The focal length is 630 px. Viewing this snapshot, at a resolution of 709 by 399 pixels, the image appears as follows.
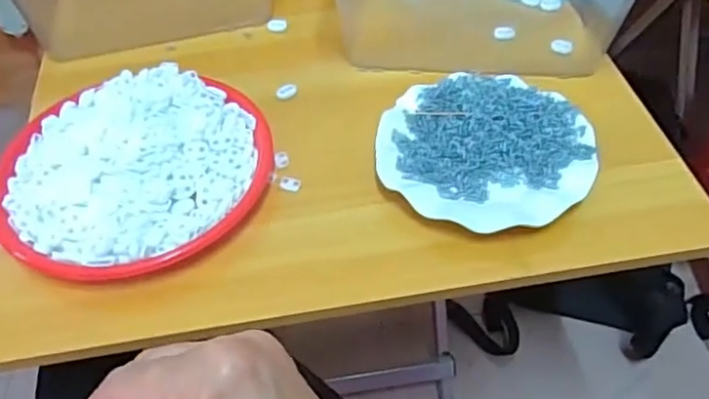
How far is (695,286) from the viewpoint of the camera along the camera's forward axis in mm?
1048

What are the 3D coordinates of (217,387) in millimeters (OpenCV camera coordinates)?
(-46, 64, 213)

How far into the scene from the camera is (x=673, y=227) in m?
0.515

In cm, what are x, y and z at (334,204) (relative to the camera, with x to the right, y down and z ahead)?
(-1.8, 0.4, 55.1)

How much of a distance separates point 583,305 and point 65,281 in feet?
2.477

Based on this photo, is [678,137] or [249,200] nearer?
[249,200]

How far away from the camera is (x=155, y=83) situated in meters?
0.595

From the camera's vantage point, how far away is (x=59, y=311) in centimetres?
48.4

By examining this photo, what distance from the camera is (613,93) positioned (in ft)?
2.007

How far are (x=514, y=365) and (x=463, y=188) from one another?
0.515 m

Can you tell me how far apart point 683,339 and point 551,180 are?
0.580 metres

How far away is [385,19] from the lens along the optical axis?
709 millimetres

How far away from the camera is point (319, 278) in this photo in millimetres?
517

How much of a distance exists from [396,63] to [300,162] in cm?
17.9

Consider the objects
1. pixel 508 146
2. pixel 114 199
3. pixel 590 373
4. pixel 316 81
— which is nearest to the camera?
pixel 114 199

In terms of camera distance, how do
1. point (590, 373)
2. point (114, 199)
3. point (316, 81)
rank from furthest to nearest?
1. point (590, 373)
2. point (316, 81)
3. point (114, 199)

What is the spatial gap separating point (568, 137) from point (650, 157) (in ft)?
0.233

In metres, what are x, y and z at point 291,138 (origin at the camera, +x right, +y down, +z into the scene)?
(-0.060, -0.058, 0.599)

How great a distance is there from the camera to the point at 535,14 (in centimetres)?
69.5

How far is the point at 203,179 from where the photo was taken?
0.546 metres

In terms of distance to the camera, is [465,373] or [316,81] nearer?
[316,81]

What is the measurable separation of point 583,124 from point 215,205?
0.326 meters

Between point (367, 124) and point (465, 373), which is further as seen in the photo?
point (465, 373)
